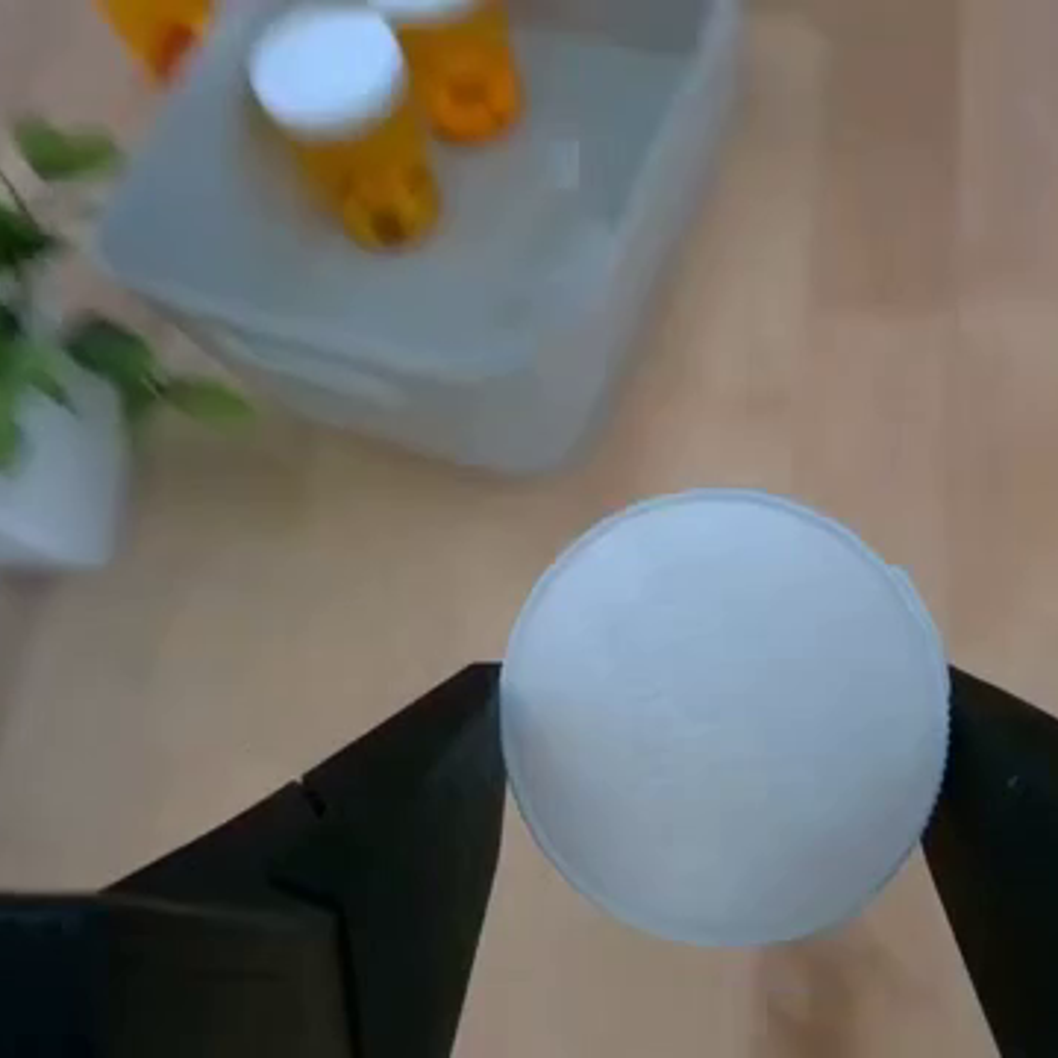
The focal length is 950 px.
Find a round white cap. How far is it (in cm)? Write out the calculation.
Location: (327, 54)
Opposite edges: (251, 72), (404, 72)
Size in pixels = 404 - 251 = 153 px
Physical size: about 4.4 cm
Depth = focal length * physical size / size in pixels = 950 * 4.4 / 153 = 27.3 cm
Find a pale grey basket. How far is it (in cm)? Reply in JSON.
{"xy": [551, 233], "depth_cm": 32.3}
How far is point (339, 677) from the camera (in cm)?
26.9
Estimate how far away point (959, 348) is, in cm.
27.9
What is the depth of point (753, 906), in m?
0.075
